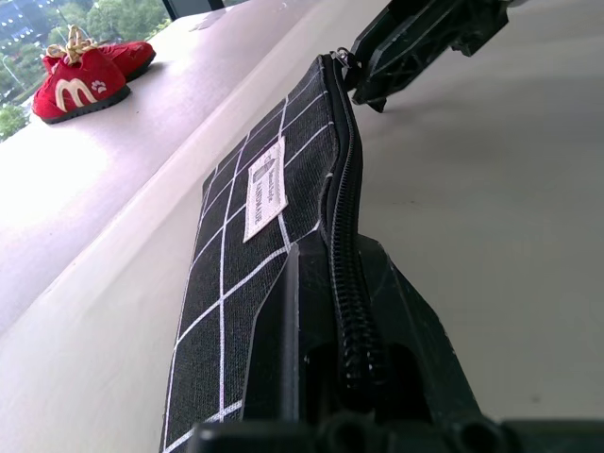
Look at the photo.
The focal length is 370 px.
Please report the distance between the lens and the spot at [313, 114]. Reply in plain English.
About 160 millimetres.
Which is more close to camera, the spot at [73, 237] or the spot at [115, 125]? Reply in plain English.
The spot at [73, 237] is nearer the lens.
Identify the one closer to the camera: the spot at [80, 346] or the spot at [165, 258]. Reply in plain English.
The spot at [80, 346] is closest.
